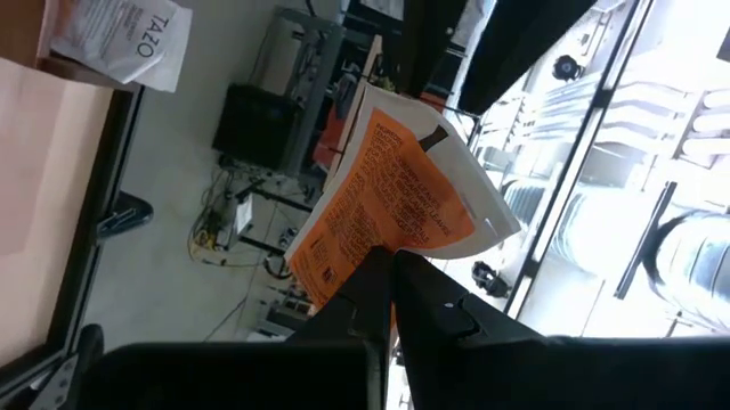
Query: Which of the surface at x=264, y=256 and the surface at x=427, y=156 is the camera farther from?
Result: the surface at x=264, y=256
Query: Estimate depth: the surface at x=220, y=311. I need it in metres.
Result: approx. 4.07m
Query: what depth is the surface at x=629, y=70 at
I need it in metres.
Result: approx. 2.66m
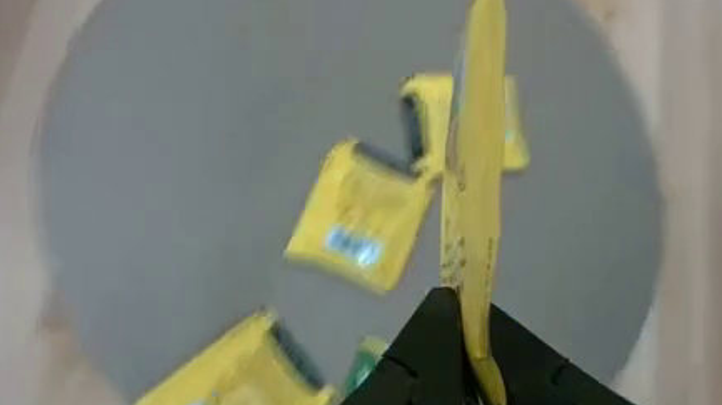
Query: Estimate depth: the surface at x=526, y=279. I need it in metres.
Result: approx. 0.33m
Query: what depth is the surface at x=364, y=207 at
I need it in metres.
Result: approx. 0.31m
